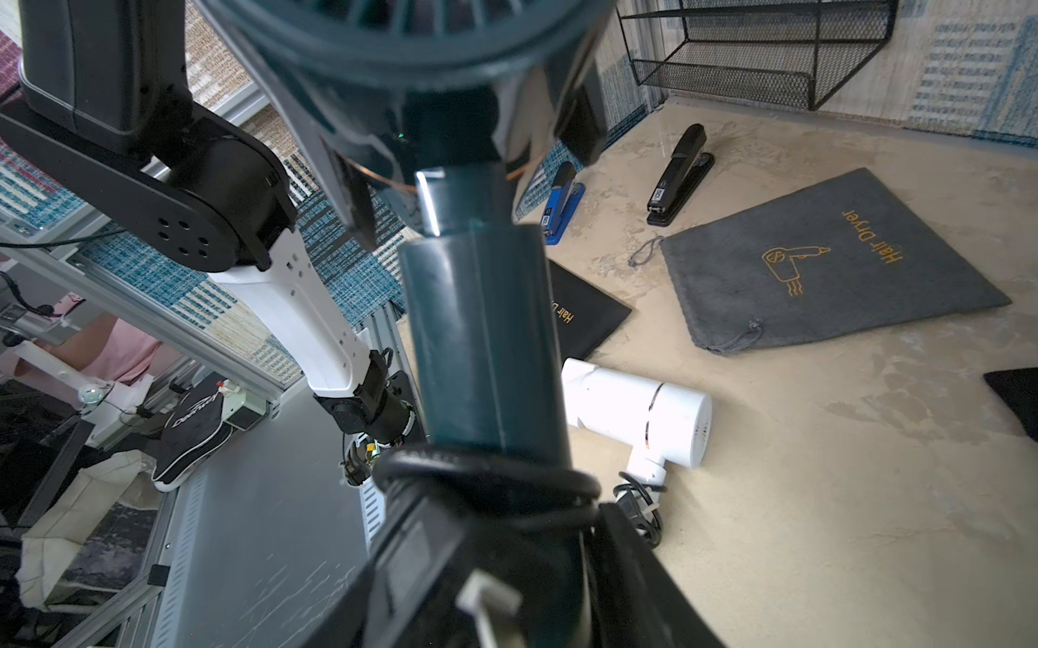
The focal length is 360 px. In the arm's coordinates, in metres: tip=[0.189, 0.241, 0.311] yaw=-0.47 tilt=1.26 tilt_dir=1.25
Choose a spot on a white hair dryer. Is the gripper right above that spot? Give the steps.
White hair dryer: pixel (646, 417)
Going straight down, the gripper lands at: (675, 640)
Gap right in the image ≈ 0.025 m, ignoring height (the point only appears left of the landing spot because of the viewpoint)
Gap up in the image ≈ 0.150 m
Image right, in the arm's axes = (cos(yaw), sin(yaw)) = (cos(-0.47), sin(-0.47)) = (0.892, -0.453)
Image up, in the arm's axes = (-sin(yaw), cos(yaw)) = (0.453, 0.892)
Move = gap right · image right + gap up · image up = 0.025 · (0.892, -0.453) + 0.150 · (0.453, 0.892) = (0.090, 0.122) m
Goal = tip + move = (0.189, 0.241) + (0.090, 0.122) = (0.279, 0.363) m
Distance to move = √(0.090² + 0.122²) = 0.152 m
Lined up (within 0.02 m)? 0.152 ≥ 0.02, so no
